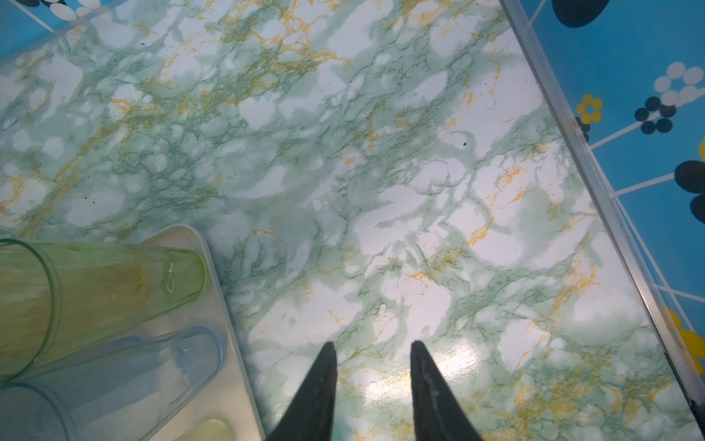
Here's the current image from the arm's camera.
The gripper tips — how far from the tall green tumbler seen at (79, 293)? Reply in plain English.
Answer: The distance separating the tall green tumbler seen at (79, 293) from the fingertips is 20.2 centimetres.
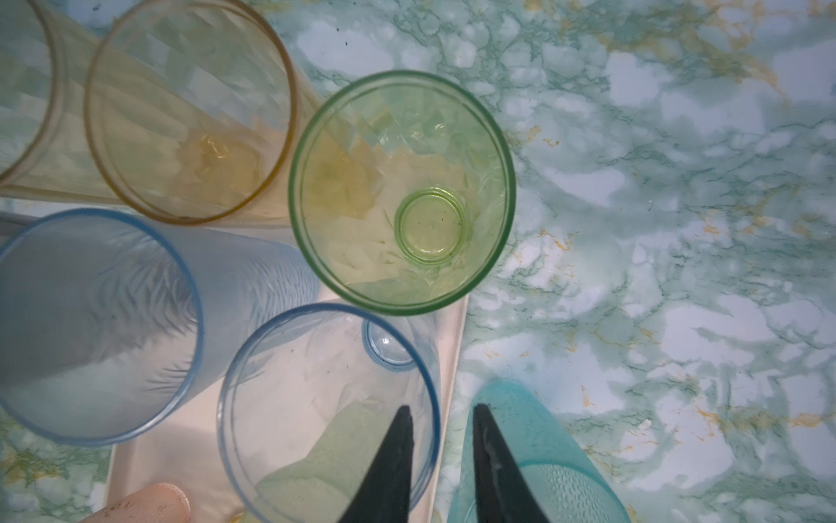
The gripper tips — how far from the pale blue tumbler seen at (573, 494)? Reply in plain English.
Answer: The distance separating the pale blue tumbler seen at (573, 494) from the fingertips is 8.5 centimetres.
